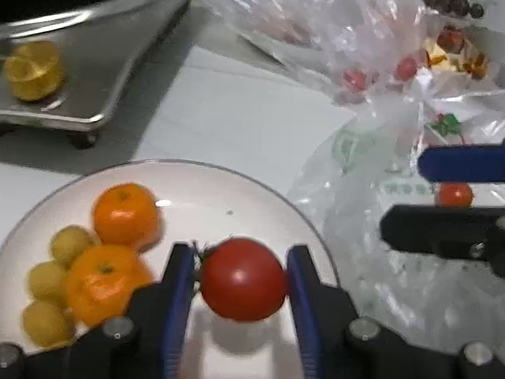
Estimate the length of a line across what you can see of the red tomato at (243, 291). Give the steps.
Physical span ≈ 2.7 cm
Edges: (243, 237), (243, 323)
Span in pixels = 323 − 237 = 86 px
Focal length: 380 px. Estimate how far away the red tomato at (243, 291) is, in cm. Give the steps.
Distance from the camera = focal length × physical span / span in pixels = 380 × 2.7 / 86 = 11.9 cm
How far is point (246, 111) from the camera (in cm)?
35.0
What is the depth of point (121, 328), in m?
0.076
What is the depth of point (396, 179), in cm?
28.5
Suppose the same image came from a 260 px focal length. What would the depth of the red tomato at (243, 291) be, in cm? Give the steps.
Distance from the camera = focal length × physical span / span in pixels = 260 × 2.7 / 86 = 8.2 cm
